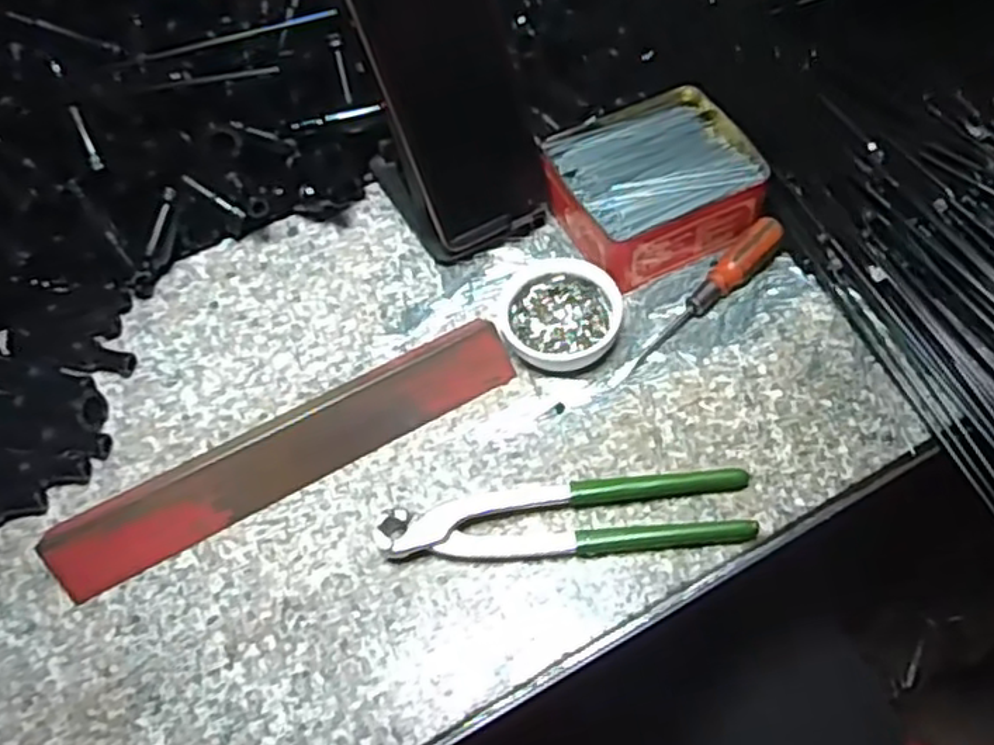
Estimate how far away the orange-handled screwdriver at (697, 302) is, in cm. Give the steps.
Opposite edges: (609, 389), (778, 221)
Physical span parallel to the image plane ≈ 14.8 cm
Span in pixels = √((778 - 609)² + (389 - 221)²) = 238 px
Focal length ≈ 840 px
Distance from the camera = focal length · physical span / span in pixels = 840 · 14.8 / 238 = 52.2 cm
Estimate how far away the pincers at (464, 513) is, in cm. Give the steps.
Opposite edges: (383, 555), (757, 523)
Physical span parallel to the image plane ≈ 20.2 cm
Span in pixels = √((757 - 383)² + (555 - 523)²) = 375 px
Distance from the camera = focal length · physical span / span in pixels = 840 · 20.2 / 375 = 45.2 cm
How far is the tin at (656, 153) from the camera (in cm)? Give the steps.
Opposite edges: (560, 227), (753, 144)
Physical span parallel to the image plane ≈ 13.7 cm
Span in pixels = √((753 - 560)² + (227 - 144)²) = 210 px
Distance from the camera = focal length · physical span / span in pixels = 840 · 13.7 / 210 = 54.8 cm
